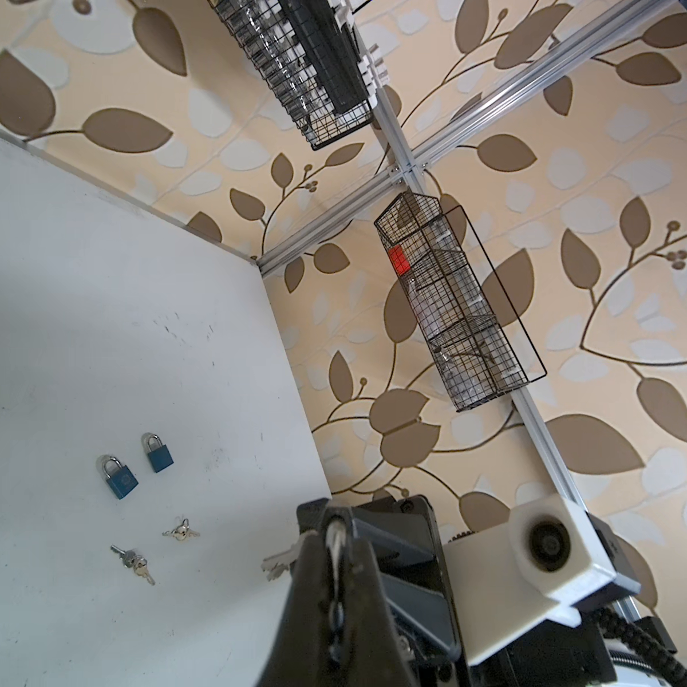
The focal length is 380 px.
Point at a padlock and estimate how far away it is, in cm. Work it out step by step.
Location: (120, 480)
Endpoints: (104, 456), (129, 492)
Apparent span = sqrt((129 - 104)**2 + (492 - 456)**2) = 44 px
Actual span ~ 4.5 cm
Depth = focal length * actual span / apparent span = 380 * 4.5 / 44 = 38.9 cm
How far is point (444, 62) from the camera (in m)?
0.662
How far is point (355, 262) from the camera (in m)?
0.894
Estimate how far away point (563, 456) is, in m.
0.668
